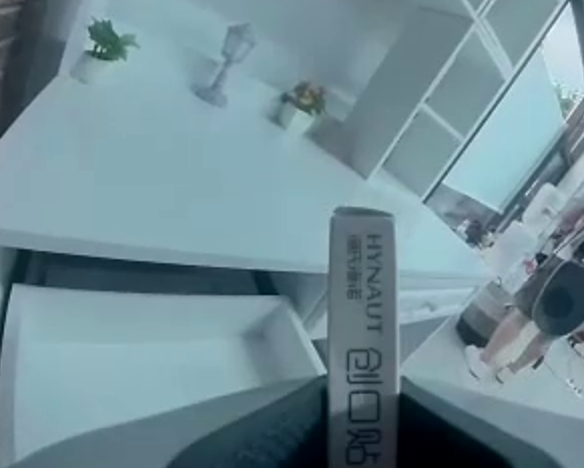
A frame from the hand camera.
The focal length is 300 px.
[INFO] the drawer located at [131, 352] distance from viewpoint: 35.8 cm
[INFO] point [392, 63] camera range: 76.3 cm
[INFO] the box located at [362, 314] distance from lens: 9.3 cm
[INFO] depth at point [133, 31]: 58.1 cm
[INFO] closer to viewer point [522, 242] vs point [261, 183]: point [261, 183]
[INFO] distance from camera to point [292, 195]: 46.4 cm
